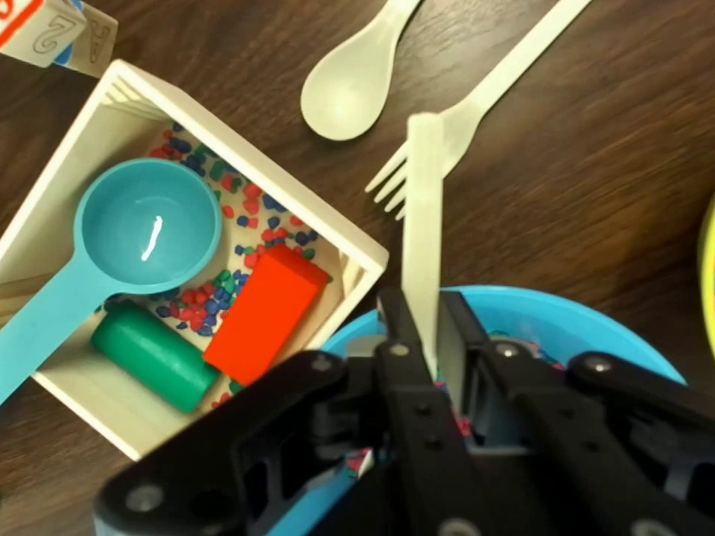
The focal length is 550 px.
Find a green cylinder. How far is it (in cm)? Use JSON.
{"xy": [156, 356], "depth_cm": 25.9}
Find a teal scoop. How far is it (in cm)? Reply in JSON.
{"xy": [149, 224], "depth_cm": 25.1}
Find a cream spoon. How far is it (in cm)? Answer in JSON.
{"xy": [424, 194], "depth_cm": 16.4}
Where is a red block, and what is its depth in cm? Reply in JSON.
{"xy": [264, 321], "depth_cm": 24.1}
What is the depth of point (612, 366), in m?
0.119
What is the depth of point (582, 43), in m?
0.242
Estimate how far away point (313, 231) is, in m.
0.265
